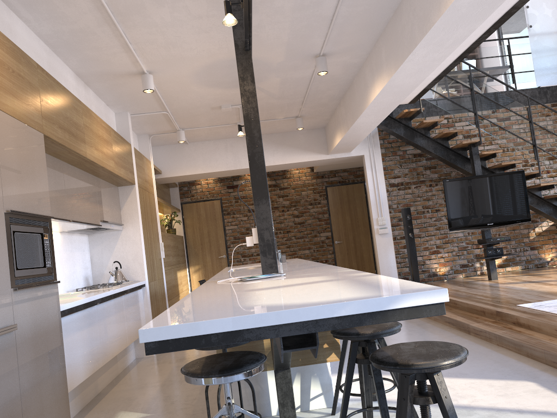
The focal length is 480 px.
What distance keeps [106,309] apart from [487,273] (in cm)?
536

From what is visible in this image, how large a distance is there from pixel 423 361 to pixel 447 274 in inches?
256

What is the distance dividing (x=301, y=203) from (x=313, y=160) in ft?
6.02

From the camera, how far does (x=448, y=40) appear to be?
3.55 meters

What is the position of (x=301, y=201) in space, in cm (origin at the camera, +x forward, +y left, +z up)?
(945, -44, 30)

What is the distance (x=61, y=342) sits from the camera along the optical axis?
3.05 metres

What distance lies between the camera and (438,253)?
775 centimetres

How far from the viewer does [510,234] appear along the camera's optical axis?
25.7 feet

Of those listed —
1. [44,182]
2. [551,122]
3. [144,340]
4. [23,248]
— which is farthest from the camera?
[551,122]

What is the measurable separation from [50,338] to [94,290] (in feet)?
5.61

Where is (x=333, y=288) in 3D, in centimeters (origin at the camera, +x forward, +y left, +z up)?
(166, -19, -25)

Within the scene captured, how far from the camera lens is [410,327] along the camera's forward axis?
5345 mm

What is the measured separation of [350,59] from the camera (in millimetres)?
4909

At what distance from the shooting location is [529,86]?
9.81 meters

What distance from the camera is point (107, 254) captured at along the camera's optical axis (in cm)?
558

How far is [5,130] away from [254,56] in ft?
8.24

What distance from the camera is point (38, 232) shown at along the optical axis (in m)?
2.90

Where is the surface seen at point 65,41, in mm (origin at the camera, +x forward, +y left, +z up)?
(3782, 1670, 1370)

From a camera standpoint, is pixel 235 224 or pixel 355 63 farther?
pixel 235 224

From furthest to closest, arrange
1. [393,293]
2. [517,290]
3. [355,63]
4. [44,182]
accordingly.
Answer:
[517,290]
[355,63]
[44,182]
[393,293]

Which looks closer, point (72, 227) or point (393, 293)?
point (393, 293)

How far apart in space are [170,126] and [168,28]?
287 cm
